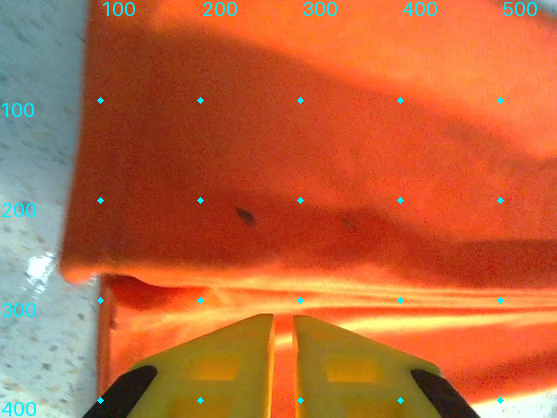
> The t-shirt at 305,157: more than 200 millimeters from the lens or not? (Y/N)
N
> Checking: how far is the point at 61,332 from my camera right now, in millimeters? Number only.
130
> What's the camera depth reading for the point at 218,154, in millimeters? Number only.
120
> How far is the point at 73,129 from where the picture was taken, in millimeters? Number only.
107
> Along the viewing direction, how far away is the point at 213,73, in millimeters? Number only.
113
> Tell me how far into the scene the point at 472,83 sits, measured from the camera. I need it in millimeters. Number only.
148
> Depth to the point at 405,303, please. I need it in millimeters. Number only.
169
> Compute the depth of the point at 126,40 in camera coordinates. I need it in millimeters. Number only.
101
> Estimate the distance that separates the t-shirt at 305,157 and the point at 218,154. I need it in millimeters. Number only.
35
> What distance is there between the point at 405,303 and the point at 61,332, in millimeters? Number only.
153
